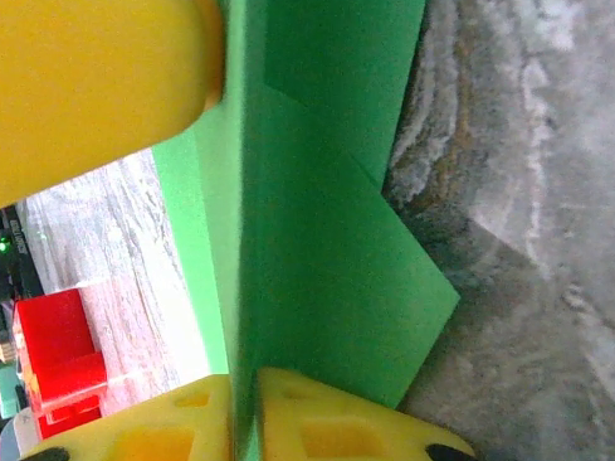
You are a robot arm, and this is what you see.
In the eye-in-hand camera, how far vertically is the green sheet at column 331, row 292 from the gripper's approach line, in cm? Digits only. Use signs: + is up.
Answer: 2.7
Which side would I find the green sheet at column 331, row 292 on relative to my fingers, left or right?
Answer: right
